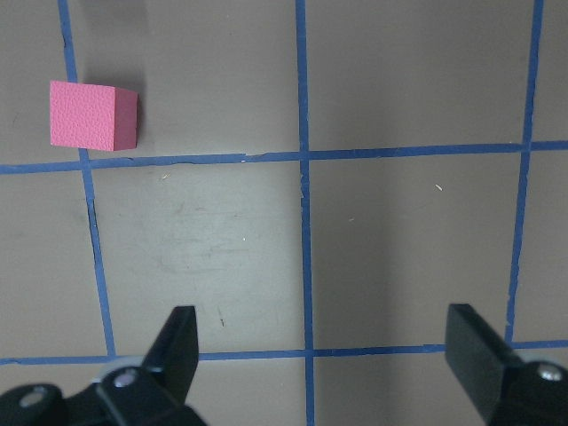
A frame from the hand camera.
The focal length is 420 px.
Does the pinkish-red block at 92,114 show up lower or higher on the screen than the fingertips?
higher
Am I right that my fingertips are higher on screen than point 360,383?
yes
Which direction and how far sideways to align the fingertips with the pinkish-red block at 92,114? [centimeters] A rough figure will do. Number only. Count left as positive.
+20
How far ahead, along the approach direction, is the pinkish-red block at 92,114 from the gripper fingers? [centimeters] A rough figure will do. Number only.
24
